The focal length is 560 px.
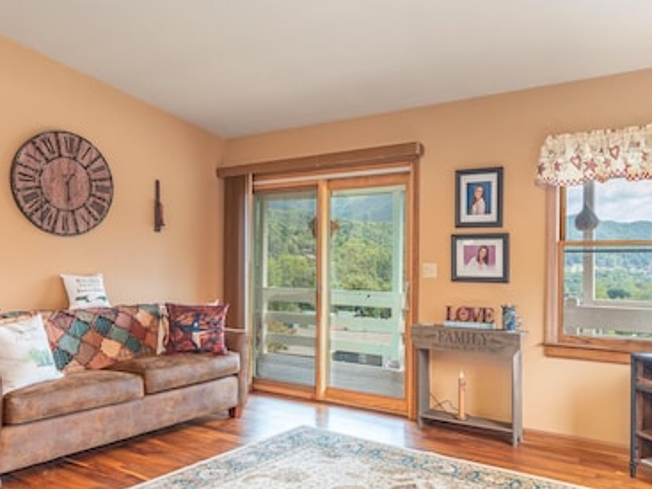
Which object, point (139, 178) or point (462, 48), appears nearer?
point (462, 48)

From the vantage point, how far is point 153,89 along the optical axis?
480 centimetres

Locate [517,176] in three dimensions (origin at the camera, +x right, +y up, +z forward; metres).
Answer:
(1.41, 0.49, 4.05)

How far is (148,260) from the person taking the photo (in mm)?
5087

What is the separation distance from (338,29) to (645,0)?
1722 millimetres

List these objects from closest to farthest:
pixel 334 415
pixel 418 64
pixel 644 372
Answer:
pixel 644 372 → pixel 418 64 → pixel 334 415

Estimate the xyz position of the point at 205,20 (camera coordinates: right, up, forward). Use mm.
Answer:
(-765, 1424, 3637)

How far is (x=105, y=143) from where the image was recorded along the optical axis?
4757 mm

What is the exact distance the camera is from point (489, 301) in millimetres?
4160

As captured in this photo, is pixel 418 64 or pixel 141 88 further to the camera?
pixel 141 88

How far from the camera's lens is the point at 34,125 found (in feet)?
14.1

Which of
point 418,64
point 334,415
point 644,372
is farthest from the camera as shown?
point 334,415

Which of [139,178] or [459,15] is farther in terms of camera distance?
[139,178]

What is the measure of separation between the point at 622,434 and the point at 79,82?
4.77m

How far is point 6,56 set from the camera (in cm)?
413

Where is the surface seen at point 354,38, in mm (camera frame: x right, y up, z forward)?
(189, 1329, 3648)

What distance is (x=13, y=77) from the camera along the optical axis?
4173 mm

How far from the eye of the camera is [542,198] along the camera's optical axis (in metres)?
3.93

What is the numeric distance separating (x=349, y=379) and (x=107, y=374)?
2.11 m

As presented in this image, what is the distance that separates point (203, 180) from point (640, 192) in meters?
3.85

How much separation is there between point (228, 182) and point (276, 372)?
6.43 feet

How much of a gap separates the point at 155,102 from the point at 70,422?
2.87 m

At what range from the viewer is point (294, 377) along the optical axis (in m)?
5.37
